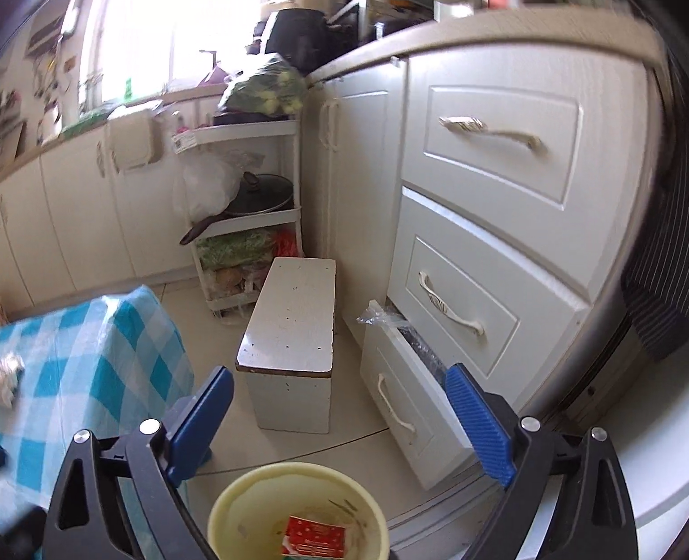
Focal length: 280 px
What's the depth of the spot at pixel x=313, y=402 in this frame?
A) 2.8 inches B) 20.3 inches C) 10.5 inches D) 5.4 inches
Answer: B)
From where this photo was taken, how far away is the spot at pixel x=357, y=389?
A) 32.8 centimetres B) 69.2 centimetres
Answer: B)
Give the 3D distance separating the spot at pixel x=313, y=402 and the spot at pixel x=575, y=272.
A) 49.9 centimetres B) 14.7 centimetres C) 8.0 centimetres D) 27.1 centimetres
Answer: A)
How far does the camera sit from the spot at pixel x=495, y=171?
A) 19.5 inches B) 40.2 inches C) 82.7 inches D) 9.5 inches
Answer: D)
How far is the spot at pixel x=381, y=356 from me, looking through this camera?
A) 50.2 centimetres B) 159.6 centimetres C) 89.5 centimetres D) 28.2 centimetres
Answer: A)
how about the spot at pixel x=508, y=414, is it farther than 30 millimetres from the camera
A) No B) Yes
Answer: B)
